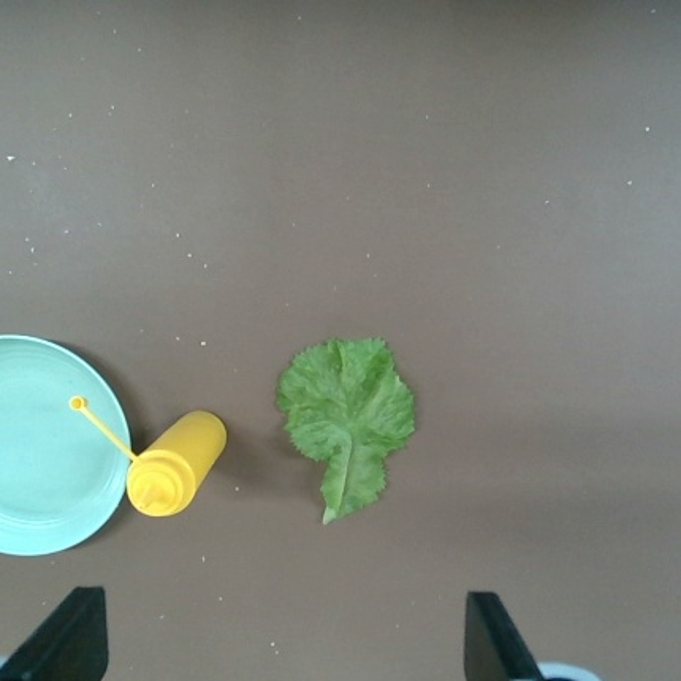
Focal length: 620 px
Which way is the leaf from the fingertips, left or right, and how far? -> 2.8 centimeters right
Please estimate the fingertips' distance from the yellow squeeze bottle. -> about 26.2 centimeters
What's the approach distance from the fingertips to the leaf? -> about 37.9 centimeters
